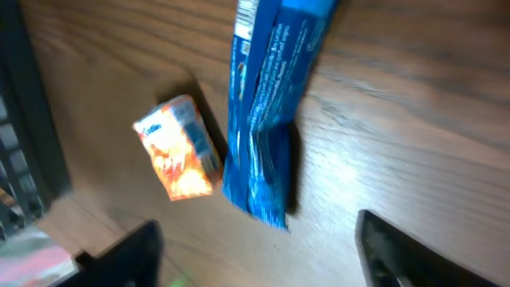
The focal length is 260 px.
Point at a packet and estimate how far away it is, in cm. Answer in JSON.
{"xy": [170, 128], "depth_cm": 18.7}
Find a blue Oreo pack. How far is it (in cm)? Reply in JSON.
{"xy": [280, 27], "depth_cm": 10.9}
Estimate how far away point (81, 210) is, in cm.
42.4
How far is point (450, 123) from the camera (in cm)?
12.3
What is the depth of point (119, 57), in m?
0.230
